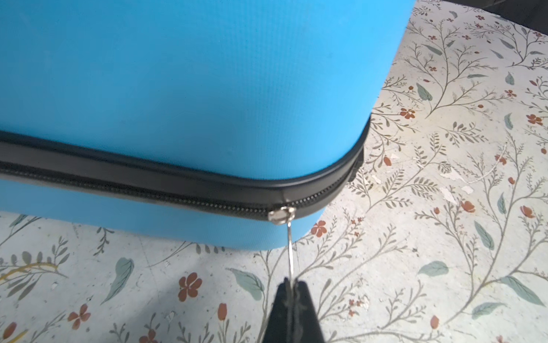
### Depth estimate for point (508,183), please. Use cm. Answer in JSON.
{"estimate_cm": 23.5}

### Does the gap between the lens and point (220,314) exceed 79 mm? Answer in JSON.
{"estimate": true}

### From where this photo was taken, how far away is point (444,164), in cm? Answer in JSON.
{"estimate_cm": 24.6}

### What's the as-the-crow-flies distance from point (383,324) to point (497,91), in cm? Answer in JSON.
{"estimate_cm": 33.0}

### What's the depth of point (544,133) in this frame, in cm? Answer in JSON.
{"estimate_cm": 27.1}

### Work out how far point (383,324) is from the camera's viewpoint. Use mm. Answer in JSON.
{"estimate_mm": 174}

